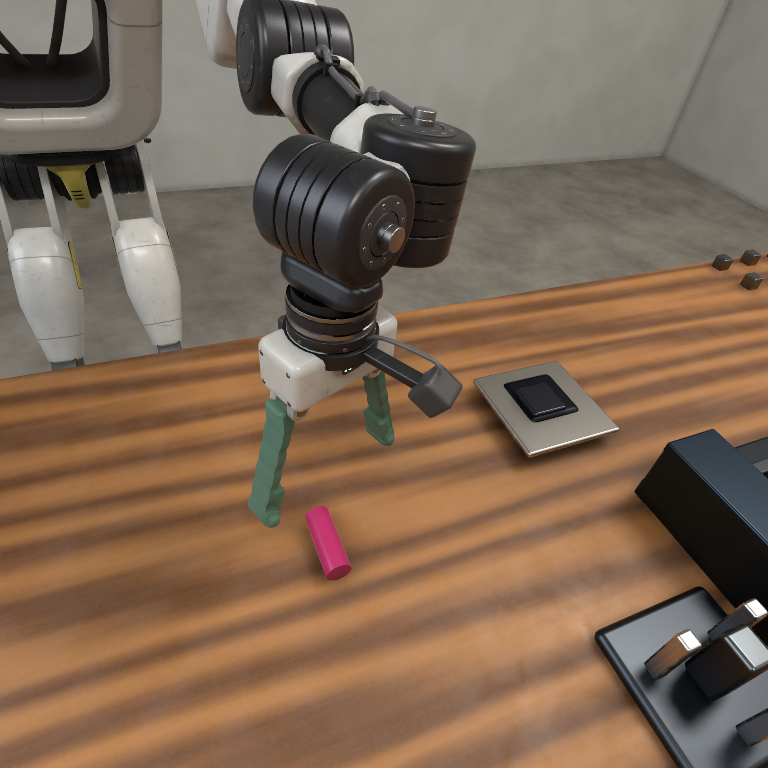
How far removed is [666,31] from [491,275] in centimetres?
234.2

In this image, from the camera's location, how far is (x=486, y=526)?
581mm

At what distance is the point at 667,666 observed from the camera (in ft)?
1.474

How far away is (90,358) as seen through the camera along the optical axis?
76.21 inches

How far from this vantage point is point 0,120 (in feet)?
2.713

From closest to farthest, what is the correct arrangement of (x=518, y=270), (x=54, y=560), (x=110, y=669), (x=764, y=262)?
1. (x=110, y=669)
2. (x=54, y=560)
3. (x=764, y=262)
4. (x=518, y=270)

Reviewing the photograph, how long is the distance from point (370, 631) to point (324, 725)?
3.30 inches

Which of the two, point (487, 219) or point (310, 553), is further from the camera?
point (487, 219)

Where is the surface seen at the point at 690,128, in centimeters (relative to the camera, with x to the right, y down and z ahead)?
(223.9, -186.6, 389.5)

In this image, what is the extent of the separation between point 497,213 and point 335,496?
2.873m

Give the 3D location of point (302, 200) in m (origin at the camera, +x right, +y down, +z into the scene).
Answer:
(-0.045, -0.100, 0.291)

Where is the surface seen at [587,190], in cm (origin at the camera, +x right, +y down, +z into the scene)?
(134.1, -127.6, 351.5)

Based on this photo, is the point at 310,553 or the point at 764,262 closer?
the point at 310,553

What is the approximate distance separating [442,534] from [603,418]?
0.273 metres

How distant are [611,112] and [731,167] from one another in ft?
2.968

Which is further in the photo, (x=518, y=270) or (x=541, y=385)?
(x=518, y=270)

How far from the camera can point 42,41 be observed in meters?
2.342

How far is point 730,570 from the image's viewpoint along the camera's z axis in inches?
20.98

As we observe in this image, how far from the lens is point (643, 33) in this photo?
11.173 feet

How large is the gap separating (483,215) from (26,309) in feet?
8.456

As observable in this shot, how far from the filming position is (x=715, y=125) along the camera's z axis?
12.212ft

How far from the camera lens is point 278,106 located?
53.1 centimetres

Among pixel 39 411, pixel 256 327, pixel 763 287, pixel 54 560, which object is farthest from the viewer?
pixel 256 327
